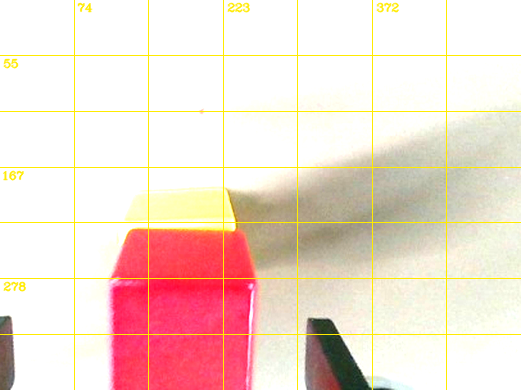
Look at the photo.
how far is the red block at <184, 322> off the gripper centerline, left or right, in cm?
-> right by 0.7 cm
